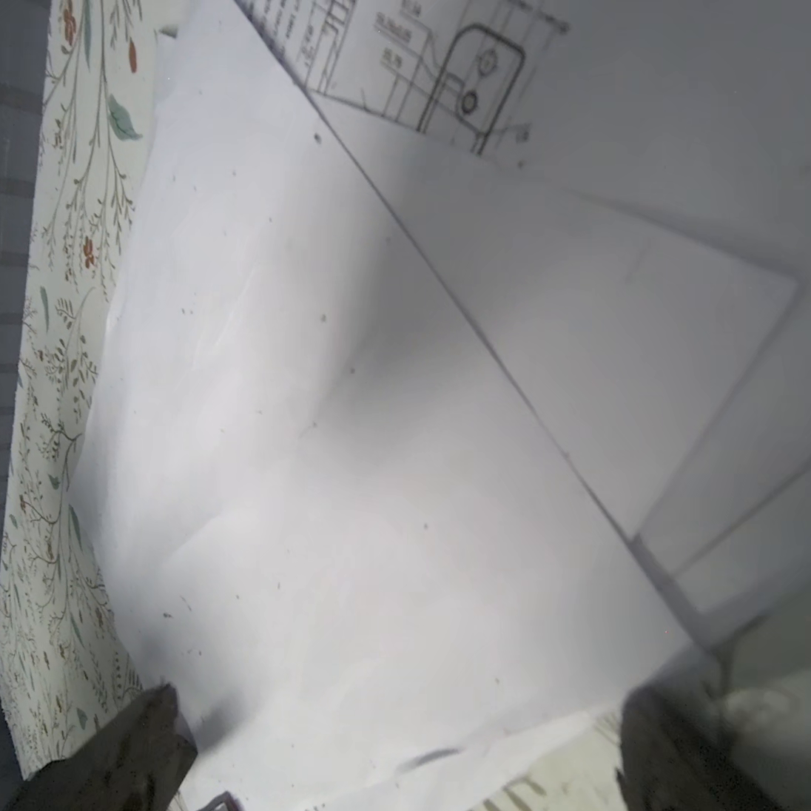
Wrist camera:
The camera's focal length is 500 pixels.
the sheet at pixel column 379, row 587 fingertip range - 4 cm
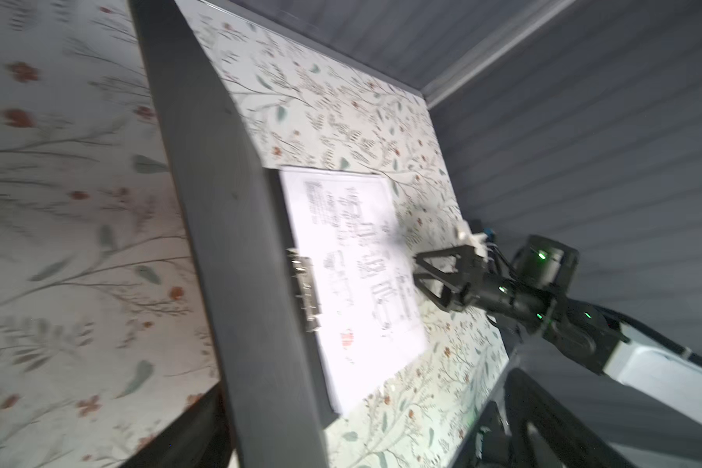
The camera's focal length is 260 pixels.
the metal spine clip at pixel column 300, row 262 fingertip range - 25 cm
